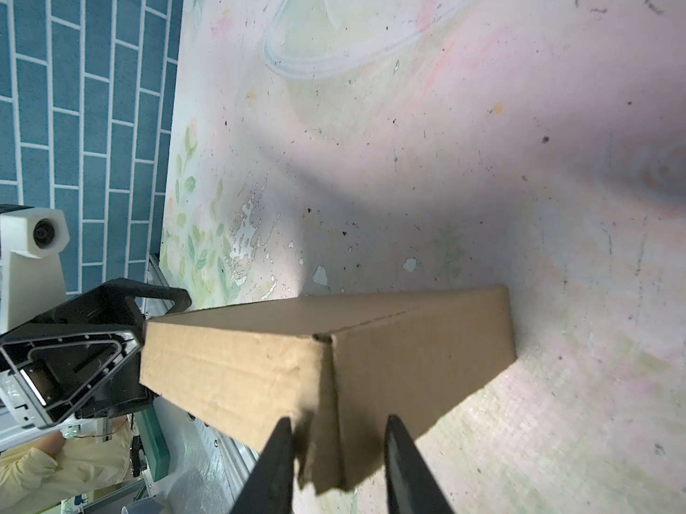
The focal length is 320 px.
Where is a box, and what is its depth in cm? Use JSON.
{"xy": [332, 362], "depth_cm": 8.6}
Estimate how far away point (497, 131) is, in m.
0.19
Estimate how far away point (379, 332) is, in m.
0.10
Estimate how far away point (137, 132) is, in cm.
62.0
